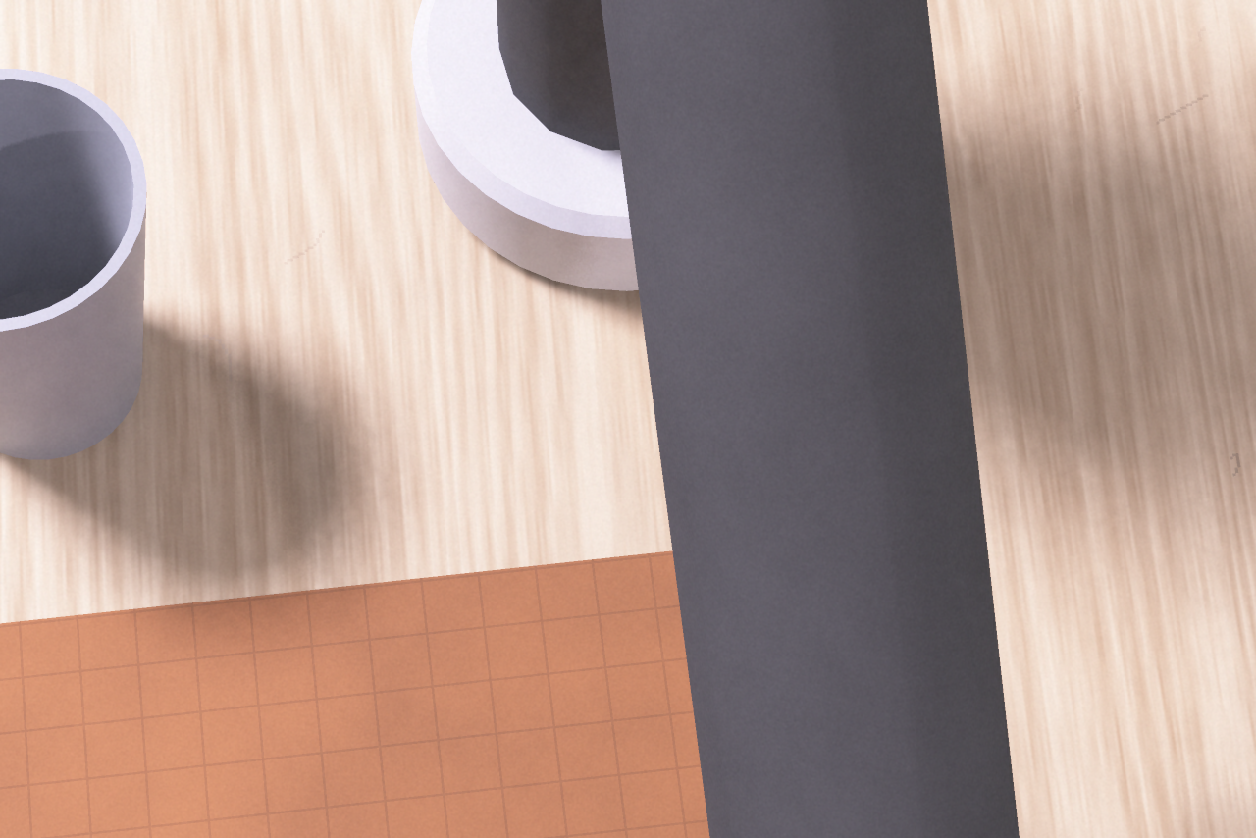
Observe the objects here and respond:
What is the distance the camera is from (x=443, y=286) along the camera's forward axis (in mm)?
1041

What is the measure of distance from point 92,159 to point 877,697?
27.6 cm

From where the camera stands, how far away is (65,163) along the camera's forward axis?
38.95 inches

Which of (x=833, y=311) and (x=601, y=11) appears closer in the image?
(x=833, y=311)

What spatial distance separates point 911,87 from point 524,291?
26.9 centimetres

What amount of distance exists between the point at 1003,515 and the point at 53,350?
236 millimetres

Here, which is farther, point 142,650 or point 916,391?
point 142,650

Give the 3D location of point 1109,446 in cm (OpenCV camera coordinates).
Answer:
(11.9, 0.7, 102.0)

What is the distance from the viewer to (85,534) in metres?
1.010

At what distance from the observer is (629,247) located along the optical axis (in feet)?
3.332

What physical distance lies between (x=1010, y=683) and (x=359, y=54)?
240mm

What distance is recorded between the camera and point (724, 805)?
824mm

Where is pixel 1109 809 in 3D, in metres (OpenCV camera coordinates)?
(0.114, 0.093, 0.978)

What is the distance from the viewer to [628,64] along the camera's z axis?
787mm

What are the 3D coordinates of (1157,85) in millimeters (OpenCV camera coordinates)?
(137, -86, 1067)

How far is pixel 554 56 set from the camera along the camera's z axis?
38.88 inches

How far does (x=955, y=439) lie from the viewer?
804 mm

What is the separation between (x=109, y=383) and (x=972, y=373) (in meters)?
0.214

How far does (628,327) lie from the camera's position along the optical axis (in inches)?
40.77

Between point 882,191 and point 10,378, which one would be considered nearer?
point 882,191
